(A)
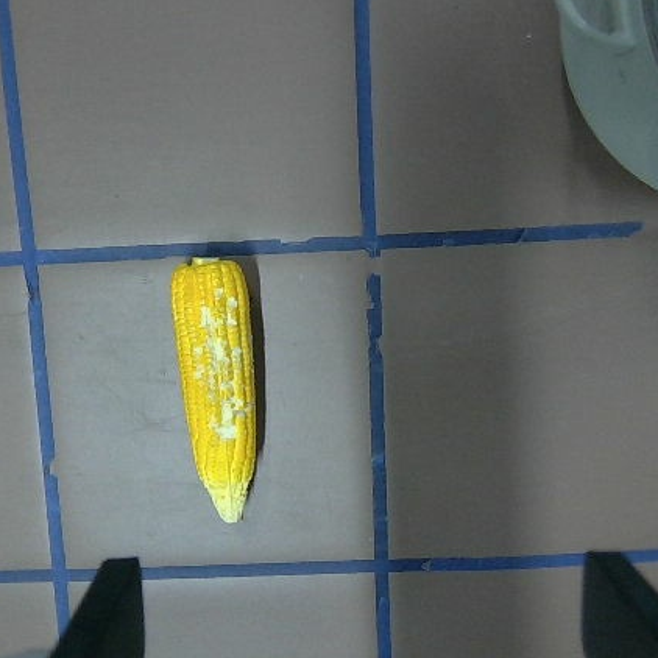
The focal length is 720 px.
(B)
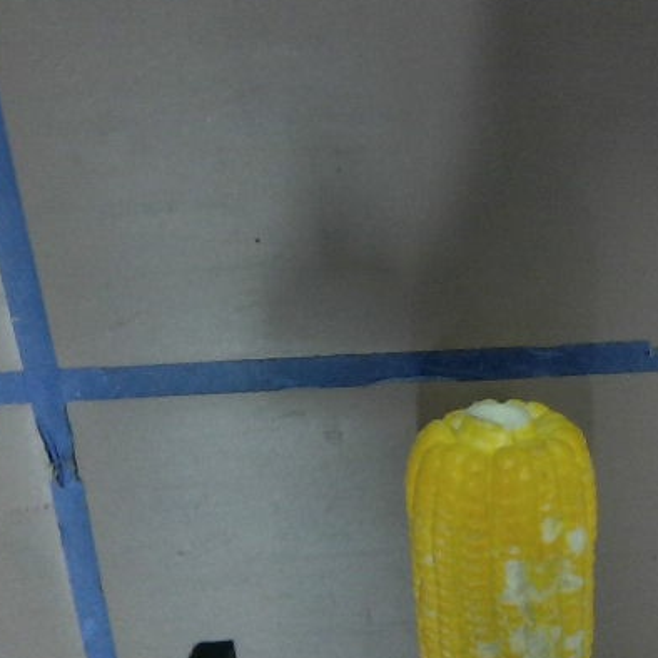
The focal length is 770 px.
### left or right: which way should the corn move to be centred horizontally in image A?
right

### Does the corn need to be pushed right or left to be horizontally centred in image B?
left

